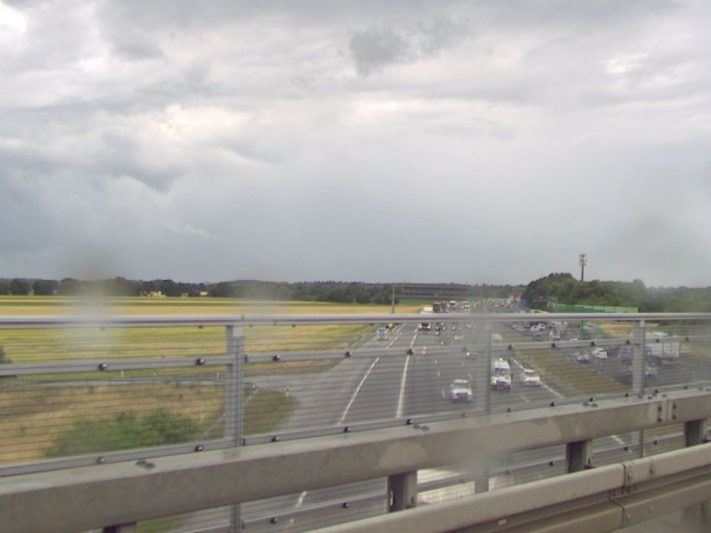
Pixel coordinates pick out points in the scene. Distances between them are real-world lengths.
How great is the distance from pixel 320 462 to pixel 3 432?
2309 centimetres

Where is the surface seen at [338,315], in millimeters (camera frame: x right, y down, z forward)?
(-100, 257, 4621)

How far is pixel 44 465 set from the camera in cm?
3785

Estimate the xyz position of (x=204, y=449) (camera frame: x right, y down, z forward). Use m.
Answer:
(-8.56, 9.91, 47.34)

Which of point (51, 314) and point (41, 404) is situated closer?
point (51, 314)

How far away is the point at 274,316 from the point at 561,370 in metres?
2.55

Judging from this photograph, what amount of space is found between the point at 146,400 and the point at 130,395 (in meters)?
1.81

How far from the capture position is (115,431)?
4190 centimetres

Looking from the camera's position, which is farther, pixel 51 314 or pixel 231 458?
pixel 231 458

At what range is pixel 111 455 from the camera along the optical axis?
125 ft

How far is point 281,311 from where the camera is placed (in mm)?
4322

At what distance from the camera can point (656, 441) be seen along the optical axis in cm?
705

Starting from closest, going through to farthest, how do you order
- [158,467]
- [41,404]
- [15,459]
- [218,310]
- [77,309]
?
[77,309] < [218,310] < [15,459] < [158,467] < [41,404]

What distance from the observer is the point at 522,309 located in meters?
5.84

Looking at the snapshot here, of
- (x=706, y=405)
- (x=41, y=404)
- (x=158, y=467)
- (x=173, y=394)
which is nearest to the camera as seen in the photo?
(x=706, y=405)

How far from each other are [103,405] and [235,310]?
217ft

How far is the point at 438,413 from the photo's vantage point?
5.17 m

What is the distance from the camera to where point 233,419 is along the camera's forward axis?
189 ft

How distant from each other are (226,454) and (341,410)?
732 inches

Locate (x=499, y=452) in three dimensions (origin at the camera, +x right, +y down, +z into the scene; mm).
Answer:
(7736, 9771, 46753)

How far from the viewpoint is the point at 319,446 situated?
47580 millimetres

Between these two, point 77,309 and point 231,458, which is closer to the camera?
point 77,309

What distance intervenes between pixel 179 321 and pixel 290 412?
58.0 meters
